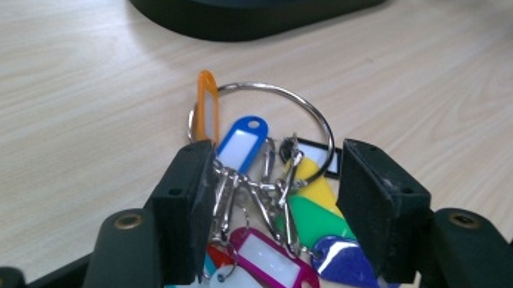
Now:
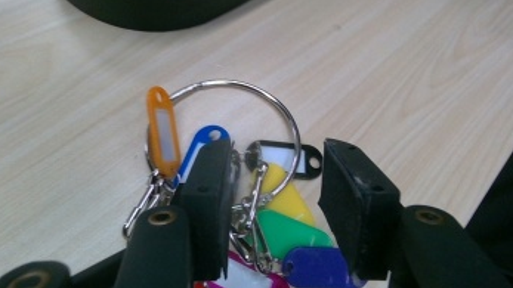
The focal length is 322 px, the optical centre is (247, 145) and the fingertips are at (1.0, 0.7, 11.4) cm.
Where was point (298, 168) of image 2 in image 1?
[329, 166]
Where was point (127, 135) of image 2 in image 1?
[171, 115]
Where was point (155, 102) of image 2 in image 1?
[205, 84]
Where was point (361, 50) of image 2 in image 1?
[392, 81]
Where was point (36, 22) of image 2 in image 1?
[105, 20]
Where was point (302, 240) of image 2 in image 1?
[334, 229]
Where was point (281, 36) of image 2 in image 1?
[319, 59]
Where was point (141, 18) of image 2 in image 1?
[195, 25]
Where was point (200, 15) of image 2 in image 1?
[248, 32]
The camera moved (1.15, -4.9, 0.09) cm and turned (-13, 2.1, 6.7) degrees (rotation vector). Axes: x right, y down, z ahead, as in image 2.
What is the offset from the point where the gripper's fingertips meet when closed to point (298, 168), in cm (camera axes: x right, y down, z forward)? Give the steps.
In image 1: (329, 166)
Lens distortion: small
Without the rotation = (329, 166) rotated by (13, -2.1, -6.7) degrees = (315, 84)
Disparity in y = 84 - 168 = -84 px
Pixels from centre = 84 - 145 = -61 px
Depth = (focal length * move down - pixels from centre * move ahead) / disparity = (322 * (-4.9) - (-61) * 0.09) / (-84) = (-1577.8 - (-5.49)) / (-84) = -1572.31 / (-84) = 18.7 cm
Right of the camera = (x - centre x) * depth / focal length = (298 - 247) * 18.7 / 322 = 3.0 cm
Down from the camera = (y - centre y) * depth / focal length = (168 - 145) * 18.7 / 322 = 1.3 cm
Offset = (right, down, depth) - fingertips = (3.0, 1.3, 18.7) - (1.0, 0.7, 11.4) = (2.0, 0.6, 7.3) cm
Between the fingers? no
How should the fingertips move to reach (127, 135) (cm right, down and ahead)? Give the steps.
In image 1: (171, 115)
Lens distortion: small
Without the rotation = (171, 115) rotated by (13, -2.1, -6.7) degrees = (147, 48)
Disparity in y = 48 - 135 = -87 px
Pixels from centre = 48 - 145 = -97 px
Depth = (focal length * move down - pixels from centre * move ahead) / disparity = (322 * (-4.9) - (-97) * 0.09) / (-87) = (-1577.8 - (-8.73)) / (-87) = -1569.07 / (-87) = 18.0 cm
Right of the camera = (x - centre x) * depth / focal length = (127 - 247) * 18.0 / 322 = -6.7 cm
Down from the camera = (y - centre y) * depth / focal length = (135 - 145) * 18.0 / 322 = -0.6 cm
Offset = (right, down, depth) - fingertips = (-6.7, -0.6, 18.0) - (1.0, 0.7, 11.4) = (-7.7, -1.3, 6.6) cm
Between the fingers? no
